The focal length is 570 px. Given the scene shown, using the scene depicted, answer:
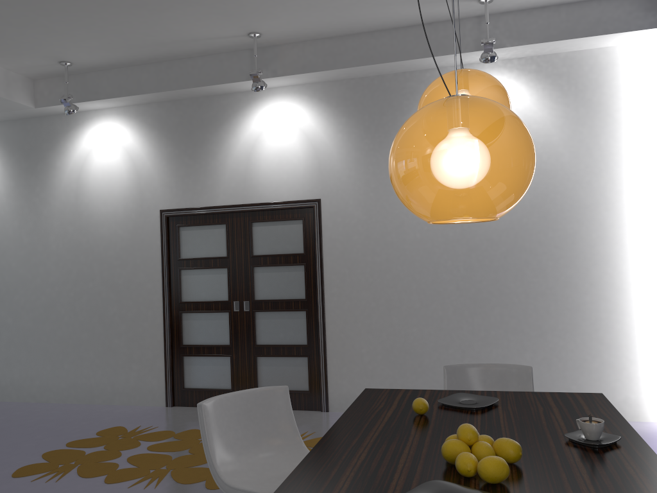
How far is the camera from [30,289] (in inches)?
252

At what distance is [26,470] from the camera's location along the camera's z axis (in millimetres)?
4158

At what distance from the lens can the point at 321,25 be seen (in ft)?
16.2

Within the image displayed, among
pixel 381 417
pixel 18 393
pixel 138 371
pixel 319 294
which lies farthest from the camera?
pixel 18 393

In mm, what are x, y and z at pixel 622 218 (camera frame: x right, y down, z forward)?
(2506, -238, 4846)

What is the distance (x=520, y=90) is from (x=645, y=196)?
1.40 meters

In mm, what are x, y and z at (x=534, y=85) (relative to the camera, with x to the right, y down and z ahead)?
(1831, -1432, 5050)

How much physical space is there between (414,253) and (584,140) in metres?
1.77

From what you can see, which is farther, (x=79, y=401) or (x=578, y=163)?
(x=79, y=401)

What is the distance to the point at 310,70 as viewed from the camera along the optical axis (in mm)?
5277

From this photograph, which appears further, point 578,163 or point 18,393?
point 18,393

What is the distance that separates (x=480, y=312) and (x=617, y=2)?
110 inches

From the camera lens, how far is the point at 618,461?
70.0 inches

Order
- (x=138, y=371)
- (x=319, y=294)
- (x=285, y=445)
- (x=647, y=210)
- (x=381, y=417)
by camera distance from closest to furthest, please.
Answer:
(x=381, y=417) → (x=285, y=445) → (x=647, y=210) → (x=319, y=294) → (x=138, y=371)

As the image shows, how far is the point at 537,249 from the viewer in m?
5.02

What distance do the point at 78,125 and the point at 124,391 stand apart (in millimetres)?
2949

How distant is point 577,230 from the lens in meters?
4.94

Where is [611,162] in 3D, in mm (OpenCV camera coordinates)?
(2427, -717, 4874)

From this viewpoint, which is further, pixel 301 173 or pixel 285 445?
pixel 301 173

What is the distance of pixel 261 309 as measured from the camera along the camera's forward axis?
570 centimetres

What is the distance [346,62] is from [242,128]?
128cm

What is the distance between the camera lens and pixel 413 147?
1311 millimetres

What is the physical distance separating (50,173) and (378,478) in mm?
5879
